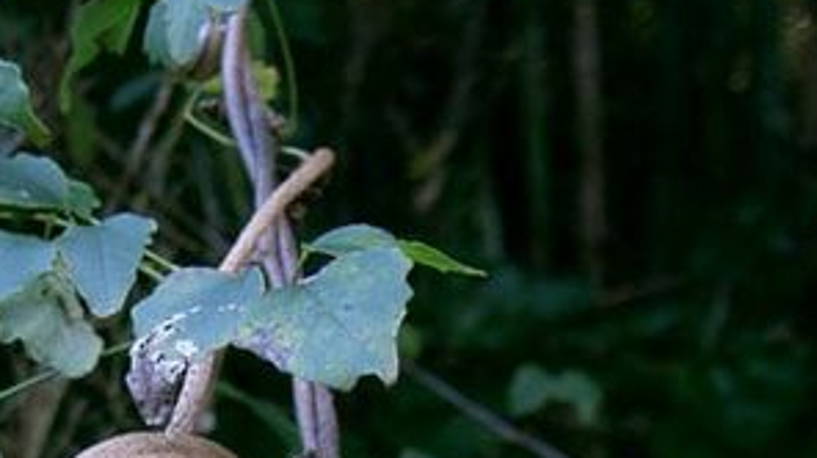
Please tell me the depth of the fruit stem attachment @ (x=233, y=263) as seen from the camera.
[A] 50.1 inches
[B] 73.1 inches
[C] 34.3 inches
C
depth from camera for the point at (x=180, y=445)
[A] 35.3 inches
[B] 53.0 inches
A
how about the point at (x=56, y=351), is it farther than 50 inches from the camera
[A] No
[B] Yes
A
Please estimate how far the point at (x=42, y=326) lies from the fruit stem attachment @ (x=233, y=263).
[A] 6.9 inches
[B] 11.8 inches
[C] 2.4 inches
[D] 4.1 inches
C
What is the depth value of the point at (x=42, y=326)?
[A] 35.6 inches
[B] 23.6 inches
A
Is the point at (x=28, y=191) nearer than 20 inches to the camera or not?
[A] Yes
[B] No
B
